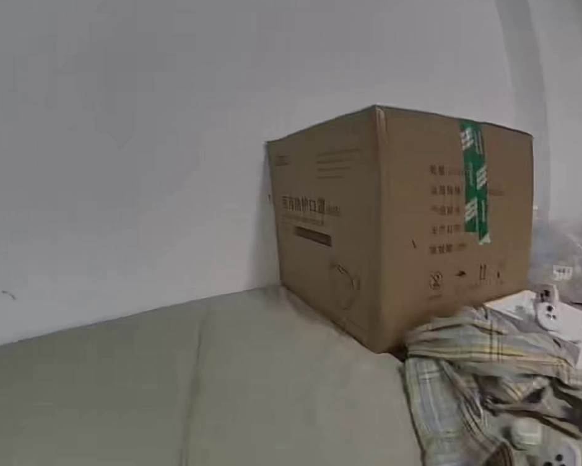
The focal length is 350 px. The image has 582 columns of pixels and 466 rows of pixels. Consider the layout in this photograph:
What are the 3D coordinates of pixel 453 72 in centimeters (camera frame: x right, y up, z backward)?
(73.3, 76.7, -144.4)

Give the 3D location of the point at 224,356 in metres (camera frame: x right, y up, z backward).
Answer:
(-0.142, -0.260, -0.706)

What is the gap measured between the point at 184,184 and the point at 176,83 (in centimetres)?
33.1

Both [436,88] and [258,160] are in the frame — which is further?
[436,88]

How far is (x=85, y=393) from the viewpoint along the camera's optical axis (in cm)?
57.1

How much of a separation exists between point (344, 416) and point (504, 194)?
2.141 feet

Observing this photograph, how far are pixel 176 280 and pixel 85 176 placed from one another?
0.444 meters

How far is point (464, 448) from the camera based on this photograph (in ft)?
1.198

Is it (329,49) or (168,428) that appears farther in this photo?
(329,49)

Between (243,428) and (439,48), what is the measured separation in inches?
65.20

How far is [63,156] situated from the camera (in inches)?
36.22

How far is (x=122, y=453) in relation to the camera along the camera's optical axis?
0.403 meters

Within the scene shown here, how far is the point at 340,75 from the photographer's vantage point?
1239 mm

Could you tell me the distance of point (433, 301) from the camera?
0.721 metres

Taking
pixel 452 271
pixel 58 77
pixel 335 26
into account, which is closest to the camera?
pixel 452 271

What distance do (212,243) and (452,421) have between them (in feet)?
2.935

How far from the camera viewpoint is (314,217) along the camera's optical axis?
0.926m

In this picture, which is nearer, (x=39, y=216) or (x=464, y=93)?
(x=39, y=216)

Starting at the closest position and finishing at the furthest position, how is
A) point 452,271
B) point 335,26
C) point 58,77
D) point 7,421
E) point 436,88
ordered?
point 7,421 < point 452,271 < point 58,77 < point 335,26 < point 436,88

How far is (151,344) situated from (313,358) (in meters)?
0.411

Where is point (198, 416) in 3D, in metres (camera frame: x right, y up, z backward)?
(-0.149, -0.291, -0.495)

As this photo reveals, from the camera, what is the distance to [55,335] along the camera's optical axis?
2.962 feet

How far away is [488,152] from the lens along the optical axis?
0.742 meters
